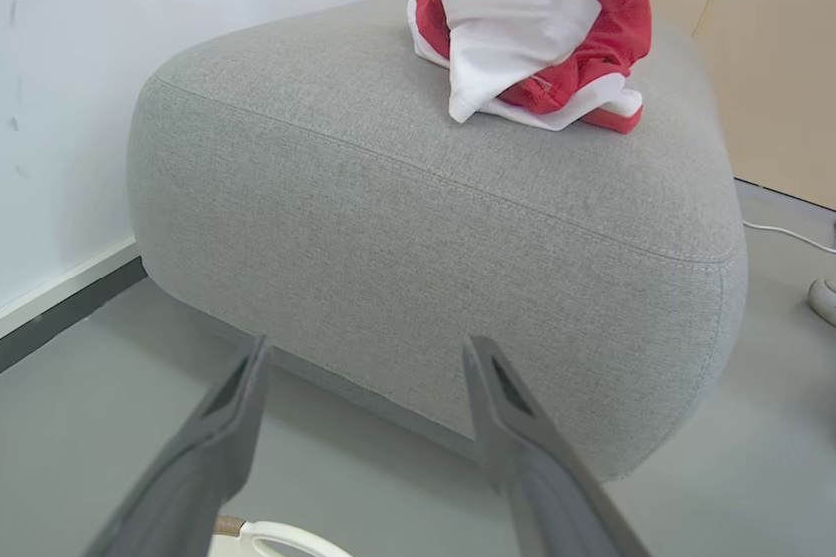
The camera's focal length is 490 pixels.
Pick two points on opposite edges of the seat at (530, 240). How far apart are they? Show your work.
True size: about 52.2 cm
Edge pixels: (129, 196), (748, 264)
Apparent size = sqrt((748 - 129)^2 + (264 - 196)^2) = 623 px
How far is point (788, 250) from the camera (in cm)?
105.8
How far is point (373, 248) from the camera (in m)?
0.38
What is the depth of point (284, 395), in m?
0.58
